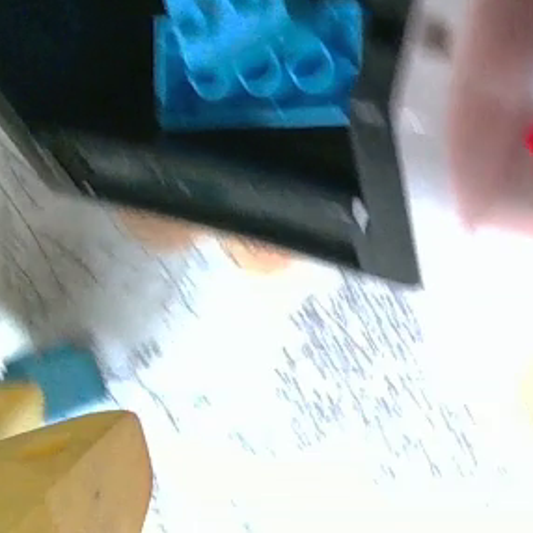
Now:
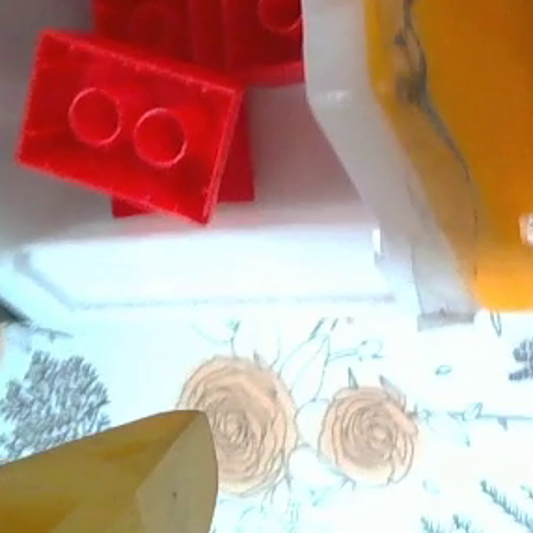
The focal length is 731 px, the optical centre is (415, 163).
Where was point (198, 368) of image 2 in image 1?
[527, 365]
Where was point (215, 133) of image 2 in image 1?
out of view
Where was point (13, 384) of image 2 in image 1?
[294, 318]
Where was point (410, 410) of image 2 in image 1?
out of view
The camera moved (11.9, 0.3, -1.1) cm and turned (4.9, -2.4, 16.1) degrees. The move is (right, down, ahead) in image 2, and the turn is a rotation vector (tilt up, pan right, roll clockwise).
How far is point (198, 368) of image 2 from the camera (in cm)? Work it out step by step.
Same point in image 1: (527, 365)
Lens distortion: small
Corrected for the turn = (527, 365) rotated by (-4.9, 2.4, -16.1) degrees = (624, 390)
Disparity in x = 624 - 198 = 426 px
Pixels from centre = 624 - 415 = 209 px
Depth = (focal length × move right - pixels from centre × move ahead) / disparity = (731 × 11.9 - 209 × (-1.1)) / 426 = (8698.9 - (-229.9)) / 426 = 8928.8 / 426 = 21.0 cm
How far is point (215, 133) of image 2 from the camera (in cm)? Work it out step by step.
Same point in image 1: out of view, so can't triangulate
Depth ≈ 15.8 cm
